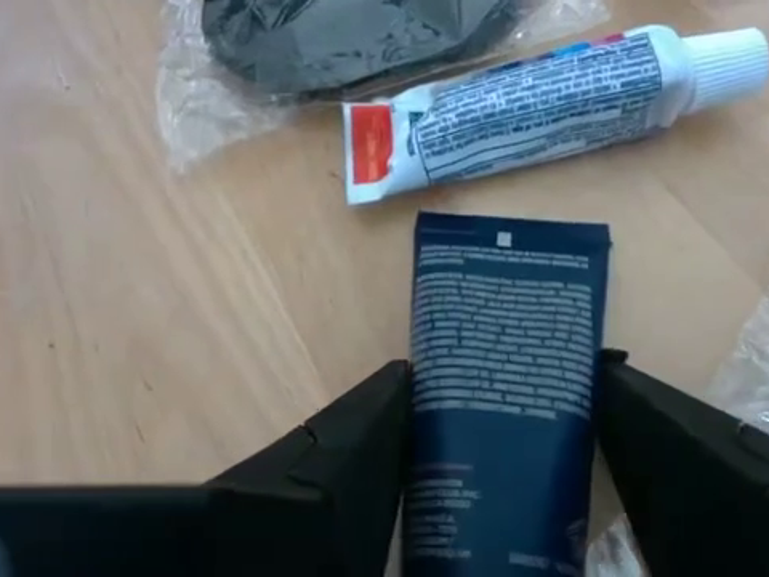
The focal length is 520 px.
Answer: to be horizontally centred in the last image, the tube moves left.
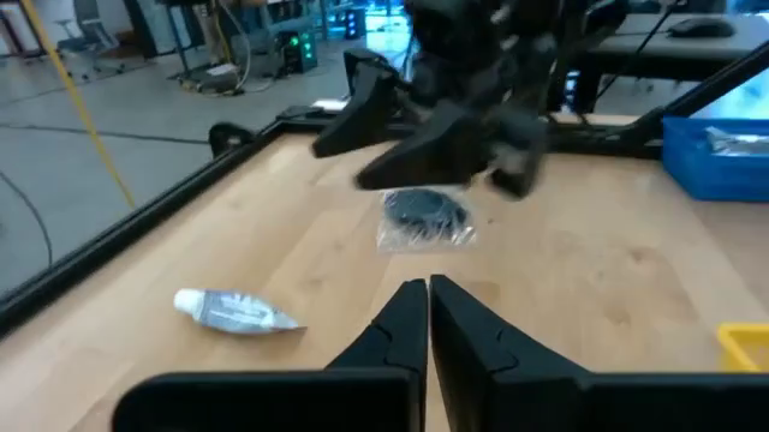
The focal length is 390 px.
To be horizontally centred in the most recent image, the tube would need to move right.
